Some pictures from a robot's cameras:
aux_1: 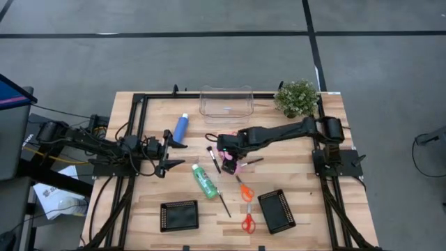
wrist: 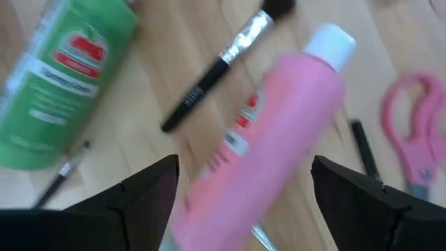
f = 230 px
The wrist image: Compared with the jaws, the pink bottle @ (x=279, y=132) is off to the right.
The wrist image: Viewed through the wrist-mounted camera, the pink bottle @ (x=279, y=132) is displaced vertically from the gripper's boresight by 7 mm up.
